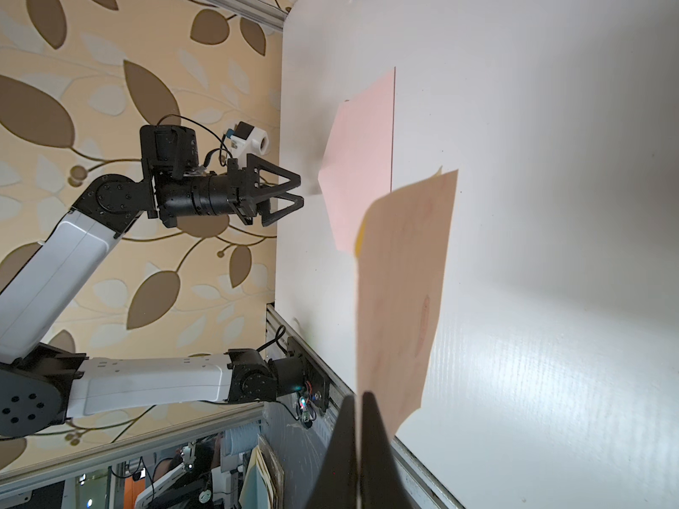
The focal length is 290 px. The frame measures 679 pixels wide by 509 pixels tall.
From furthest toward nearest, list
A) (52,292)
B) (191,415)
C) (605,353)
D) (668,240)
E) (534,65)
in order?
(191,415) → (52,292) → (534,65) → (605,353) → (668,240)

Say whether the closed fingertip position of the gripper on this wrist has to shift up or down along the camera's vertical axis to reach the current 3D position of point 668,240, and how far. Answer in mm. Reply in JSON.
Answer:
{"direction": "up", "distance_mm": 56}

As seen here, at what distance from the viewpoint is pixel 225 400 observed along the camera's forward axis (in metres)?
0.488

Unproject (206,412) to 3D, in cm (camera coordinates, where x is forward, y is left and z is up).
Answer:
(83.4, 37.5, -41.8)

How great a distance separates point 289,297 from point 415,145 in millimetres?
452

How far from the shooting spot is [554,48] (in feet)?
0.602

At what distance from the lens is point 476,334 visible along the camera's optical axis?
0.785 feet

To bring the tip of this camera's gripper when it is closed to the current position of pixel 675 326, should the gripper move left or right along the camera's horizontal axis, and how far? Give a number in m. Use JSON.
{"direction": "right", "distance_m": 0.170}

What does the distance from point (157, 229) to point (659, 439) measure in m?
0.849

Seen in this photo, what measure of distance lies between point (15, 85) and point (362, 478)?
2.797 ft

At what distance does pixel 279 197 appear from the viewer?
447 mm

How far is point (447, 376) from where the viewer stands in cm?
26.7

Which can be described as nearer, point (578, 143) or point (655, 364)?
point (655, 364)

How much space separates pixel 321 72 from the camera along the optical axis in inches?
18.93

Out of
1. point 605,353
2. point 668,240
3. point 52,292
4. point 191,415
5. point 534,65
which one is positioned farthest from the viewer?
point 191,415

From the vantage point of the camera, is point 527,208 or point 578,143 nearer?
point 578,143

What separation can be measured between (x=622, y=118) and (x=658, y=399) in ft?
0.482

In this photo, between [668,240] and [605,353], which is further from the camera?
[605,353]

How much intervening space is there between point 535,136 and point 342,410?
21.5 cm

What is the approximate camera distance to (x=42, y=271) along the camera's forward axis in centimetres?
36.9

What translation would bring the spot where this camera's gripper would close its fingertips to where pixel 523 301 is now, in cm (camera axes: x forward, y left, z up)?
(10.9, -13.1, 1.7)

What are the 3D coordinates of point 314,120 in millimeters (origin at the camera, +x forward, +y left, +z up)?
(507, 43, 222)

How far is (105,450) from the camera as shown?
28.29 inches

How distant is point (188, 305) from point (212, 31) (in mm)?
642

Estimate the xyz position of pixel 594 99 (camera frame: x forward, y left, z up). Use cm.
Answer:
(16.6, -15.7, 8.9)

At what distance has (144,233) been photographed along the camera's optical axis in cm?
70.2

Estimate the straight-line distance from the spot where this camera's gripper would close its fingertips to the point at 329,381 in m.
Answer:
0.418
